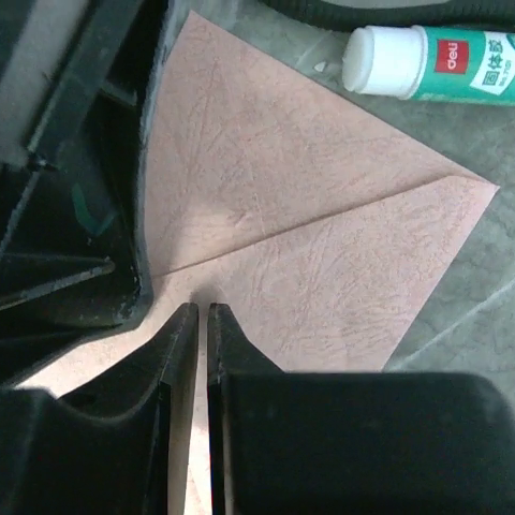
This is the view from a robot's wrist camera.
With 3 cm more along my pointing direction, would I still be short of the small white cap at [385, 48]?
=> yes
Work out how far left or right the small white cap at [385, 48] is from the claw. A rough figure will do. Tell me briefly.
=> Roughly 5 cm to the right.
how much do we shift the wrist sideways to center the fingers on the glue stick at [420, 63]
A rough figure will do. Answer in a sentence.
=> My estimate is 6 cm to the right.
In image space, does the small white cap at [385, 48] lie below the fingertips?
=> No.
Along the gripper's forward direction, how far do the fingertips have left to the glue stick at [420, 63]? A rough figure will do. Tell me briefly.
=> Approximately 4 cm.
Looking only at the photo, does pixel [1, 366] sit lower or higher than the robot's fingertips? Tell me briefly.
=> In the photo, pixel [1, 366] appears lower than the robot's fingertips.
